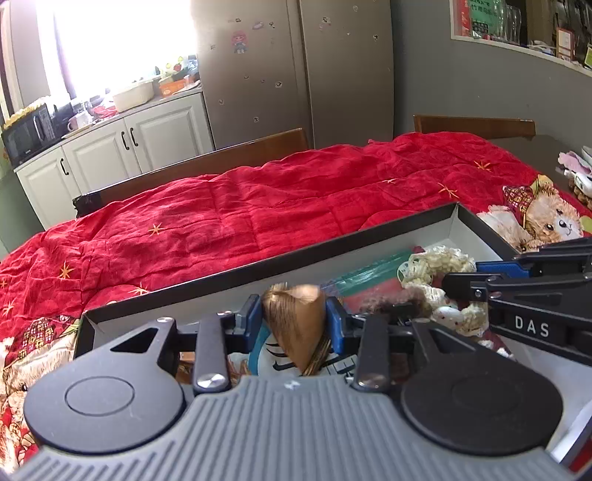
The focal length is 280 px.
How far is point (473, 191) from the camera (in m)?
0.28
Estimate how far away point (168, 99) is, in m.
1.23
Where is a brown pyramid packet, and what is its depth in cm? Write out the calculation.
Position in the image: (295, 311)
Endpoints: (269, 327), (324, 327)
Span in the image = 324 - 269 = 55 px
Real span: about 2.8 cm
Distance from the camera = focal length * real span / span in the image = 280 * 2.8 / 55 = 14.3 cm
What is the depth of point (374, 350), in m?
0.08
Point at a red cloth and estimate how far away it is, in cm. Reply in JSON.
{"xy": [185, 229], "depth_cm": 27.9}
